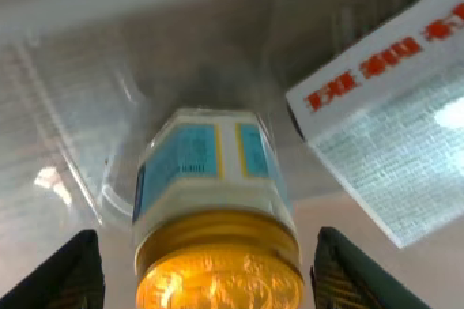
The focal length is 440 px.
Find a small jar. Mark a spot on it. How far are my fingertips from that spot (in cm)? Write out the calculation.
Where the fingertips would meet: pixel (207, 252), depth ≈ 9.5 cm
Small jar: pixel (221, 285), depth ≈ 9.3 cm
Ahead = object depth - fingertip depth = 9.3 - 9.5 = -0.2 cm
Right of the fingertips ≈ 0.3 cm
Down from the fingertips ≈ 0.6 cm
Total distance = sqrt(ahead^2 + right^2 + down^2) = sqrt((-0.2)^2 + 0.3^2 + 0.6^2) = 0.7 cm
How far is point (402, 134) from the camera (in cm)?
10.5
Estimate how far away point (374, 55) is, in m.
0.110
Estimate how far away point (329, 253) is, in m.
0.082
